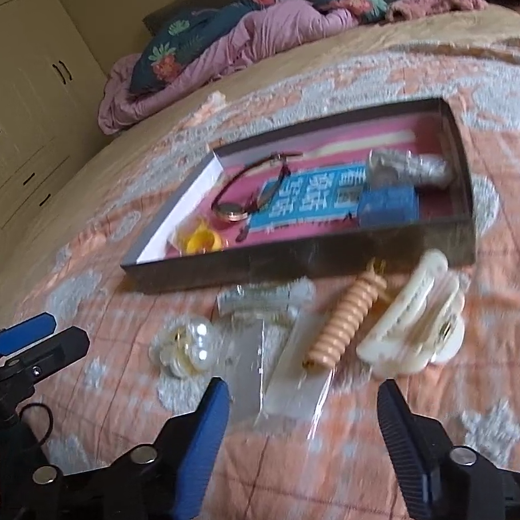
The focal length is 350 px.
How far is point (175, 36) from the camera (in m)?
1.19
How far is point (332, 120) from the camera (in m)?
0.37
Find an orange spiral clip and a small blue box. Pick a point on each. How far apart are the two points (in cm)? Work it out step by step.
Orange spiral clip: at (349, 315), depth ≈ 19.0 cm
Small blue box: at (384, 207), depth ≈ 23.1 cm
Offset in the image plane ≈ 7.8 cm
Depth offset = 23.1 - 19.0 = 4.1 cm
Total distance = √(offset in the image plane² + depth offset²) = √(7.8² + 4.1²) = 8.8 cm
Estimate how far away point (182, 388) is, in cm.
23.6
